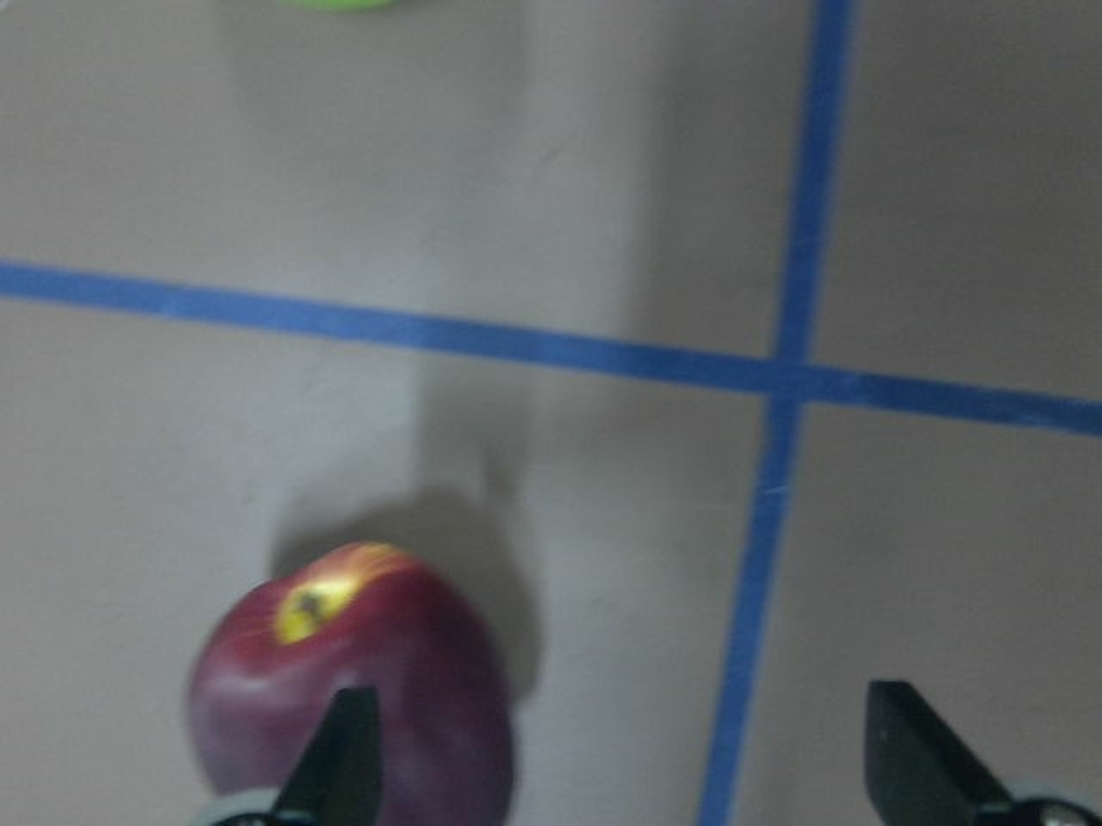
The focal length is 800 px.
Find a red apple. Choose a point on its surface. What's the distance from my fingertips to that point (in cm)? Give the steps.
Where the fingertips would meet: pixel (617, 702), depth ~ 16.0 cm
Red apple: pixel (365, 618), depth ~ 18.5 cm
Ahead = object depth - fingertip depth = 18.5 - 16.0 = 2.5 cm
Right of the fingertips ~ -5.6 cm
Down from the fingertips ~ -1.1 cm
Distance = sqrt(ahead**2 + right**2 + down**2) = sqrt(2.5**2 + (-5.6)**2 + (-1.1)**2) = 6.2 cm
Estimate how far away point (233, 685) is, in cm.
19.2
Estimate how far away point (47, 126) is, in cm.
20.8
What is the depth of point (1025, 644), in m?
0.232
